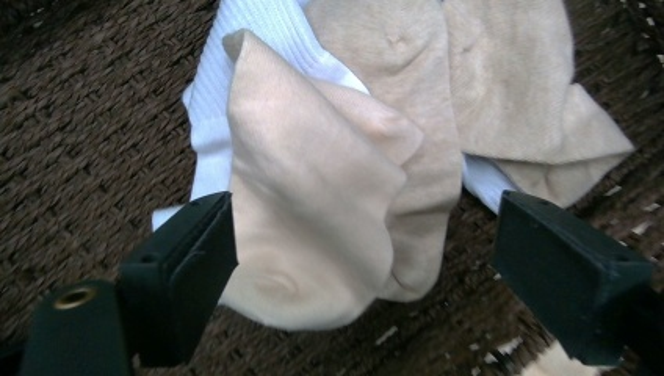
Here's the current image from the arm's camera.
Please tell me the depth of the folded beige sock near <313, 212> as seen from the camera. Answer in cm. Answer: about 13.3 cm
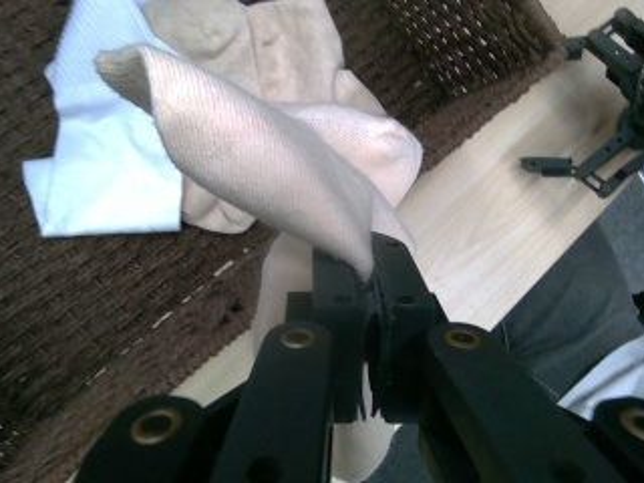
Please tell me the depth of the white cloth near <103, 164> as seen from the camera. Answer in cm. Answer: about 26.8 cm
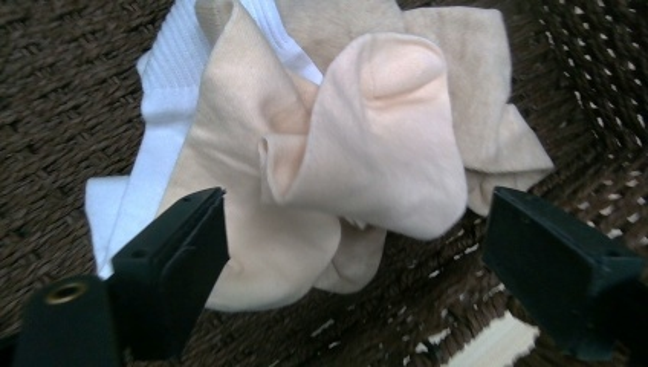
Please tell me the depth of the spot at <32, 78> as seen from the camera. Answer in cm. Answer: about 15.2 cm
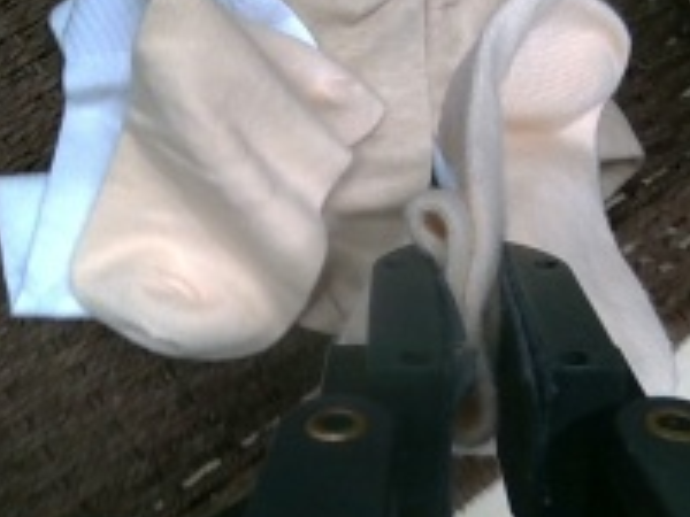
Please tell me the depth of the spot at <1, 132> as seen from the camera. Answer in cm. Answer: about 26.7 cm
